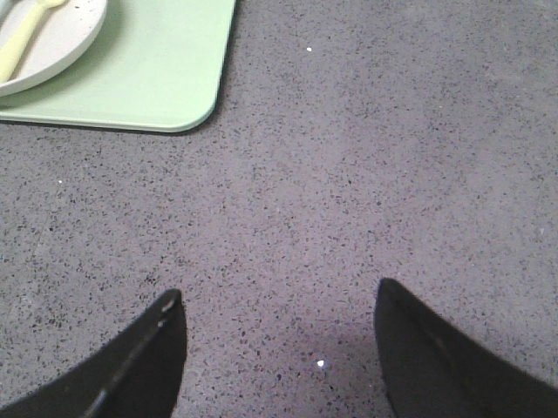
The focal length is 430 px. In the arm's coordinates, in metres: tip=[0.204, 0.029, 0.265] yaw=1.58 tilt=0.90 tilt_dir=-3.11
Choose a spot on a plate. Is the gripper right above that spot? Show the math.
Plate: at (71, 30)
Spot straight below the gripper: (296, 391)
Gap right in the image: about -0.197 m
Gap up in the image: about 0.308 m
Image right, in the arm's axes = (cos(yaw), sin(yaw)) = (cos(1.58), sin(1.58)) = (-0.009, 1.000)
Image up, in the arm's axes = (-sin(yaw), cos(yaw)) = (-1.000, -0.009)
Move = gap right * image right + gap up * image up = -0.197 * (-0.009, 1.000) + 0.308 * (-1.000, -0.009) = (-0.306, -0.200) m
New position = tip + move = (0.204, 0.029) + (-0.306, -0.200) = (-0.102, -0.171) m
Length of the move = sqrt((-0.306)^2 + (-0.200)^2) = 0.366 m
Lined up (within 0.02 m)? 0.366 >= 0.02, so no
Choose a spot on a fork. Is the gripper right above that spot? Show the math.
Fork: at (12, 50)
Spot straight below the gripper: (296, 391)
Gap right in the image: about -0.242 m
Gap up in the image: about 0.281 m
Image right, in the arm's axes = (cos(yaw), sin(yaw)) = (cos(1.58), sin(1.58)) = (-0.009, 1.000)
Image up, in the arm's axes = (-sin(yaw), cos(yaw)) = (-1.000, -0.009)
Move = gap right * image right + gap up * image up = -0.242 * (-0.009, 1.000) + 0.281 * (-1.000, -0.009) = (-0.279, -0.245) m
New position = tip + move = (0.204, 0.029) + (-0.279, -0.245) = (-0.075, -0.216) m
Length of the move = sqrt((-0.279)^2 + (-0.245)^2) = 0.371 m
Lined up (within 0.02 m)? 0.371 >= 0.02, so no
